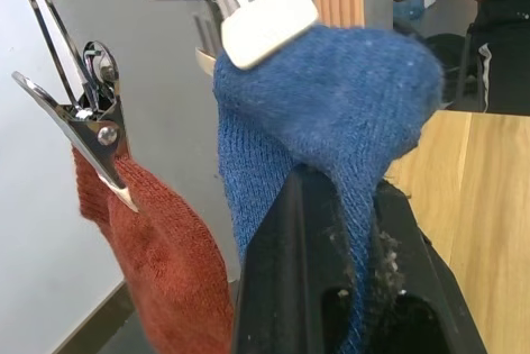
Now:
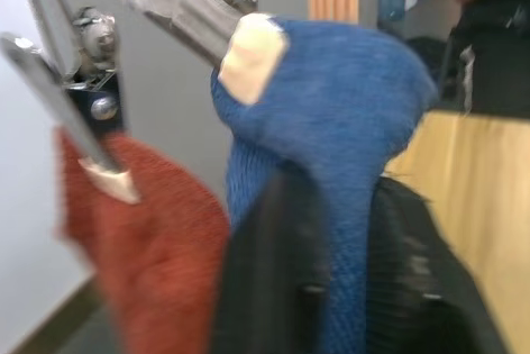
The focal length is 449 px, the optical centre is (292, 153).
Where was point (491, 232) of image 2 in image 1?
[505, 228]
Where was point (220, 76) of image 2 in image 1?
moved
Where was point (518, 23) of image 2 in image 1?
out of view
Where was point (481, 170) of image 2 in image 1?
[495, 166]
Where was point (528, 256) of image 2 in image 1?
out of view
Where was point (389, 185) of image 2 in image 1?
on the gripper
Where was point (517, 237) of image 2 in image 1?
out of view
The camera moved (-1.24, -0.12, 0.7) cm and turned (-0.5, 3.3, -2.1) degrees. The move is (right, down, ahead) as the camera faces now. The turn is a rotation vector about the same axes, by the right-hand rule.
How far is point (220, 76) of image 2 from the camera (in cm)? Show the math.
In image 1: it moved, so can't triangulate
Depth by eye ≈ 9.6 cm
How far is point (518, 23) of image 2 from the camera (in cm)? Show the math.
In image 1: out of view, so can't triangulate
Depth by eye ≈ 94.2 cm
